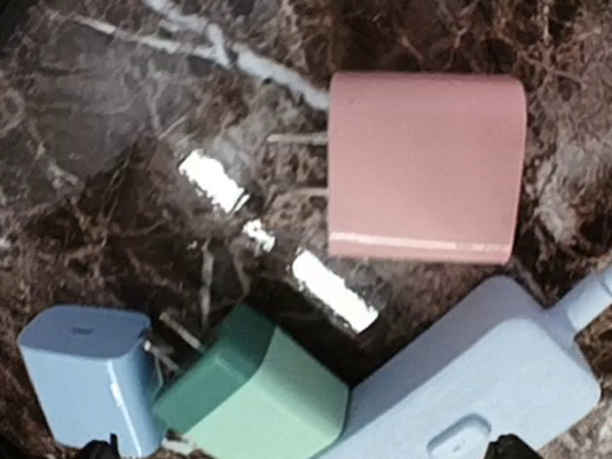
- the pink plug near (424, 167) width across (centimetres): 4.2
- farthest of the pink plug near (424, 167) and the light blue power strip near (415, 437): light blue power strip
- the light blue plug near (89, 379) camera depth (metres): 0.149
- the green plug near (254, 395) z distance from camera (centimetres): 14.1
